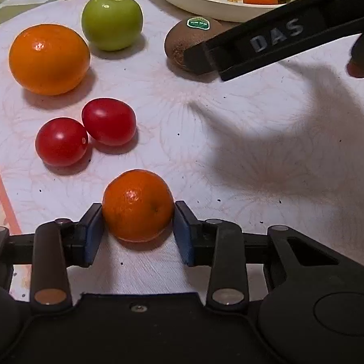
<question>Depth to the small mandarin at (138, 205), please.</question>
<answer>133 mm</answer>
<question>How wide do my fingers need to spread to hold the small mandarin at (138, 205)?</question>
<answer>34 mm</answer>
